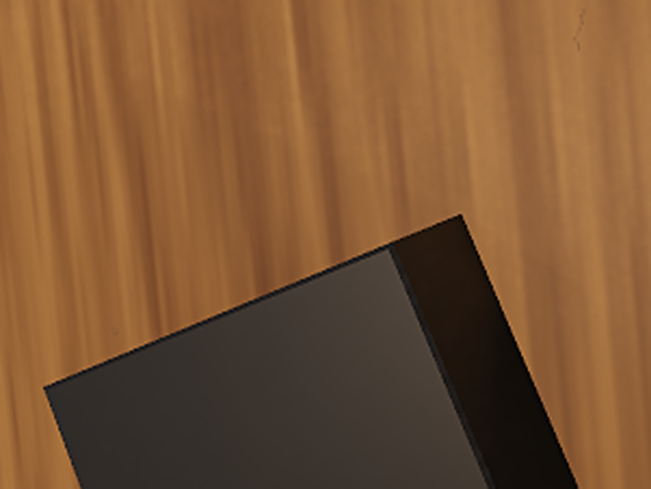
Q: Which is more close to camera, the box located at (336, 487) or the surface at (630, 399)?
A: The box located at (336, 487).
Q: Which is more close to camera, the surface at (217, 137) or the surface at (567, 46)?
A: The surface at (567, 46).
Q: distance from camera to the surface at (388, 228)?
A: 177 mm.
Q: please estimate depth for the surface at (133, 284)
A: 202 mm.
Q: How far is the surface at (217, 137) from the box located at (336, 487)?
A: 83 mm.
